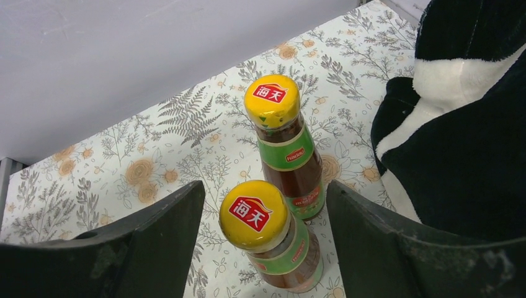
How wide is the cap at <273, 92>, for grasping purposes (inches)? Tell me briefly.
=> The cap at <273, 92> has a width of 1.3 inches.
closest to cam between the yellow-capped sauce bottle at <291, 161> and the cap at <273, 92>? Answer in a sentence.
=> When the yellow-capped sauce bottle at <291, 161> and the cap at <273, 92> are compared by distance to the camera, the closer is the cap.
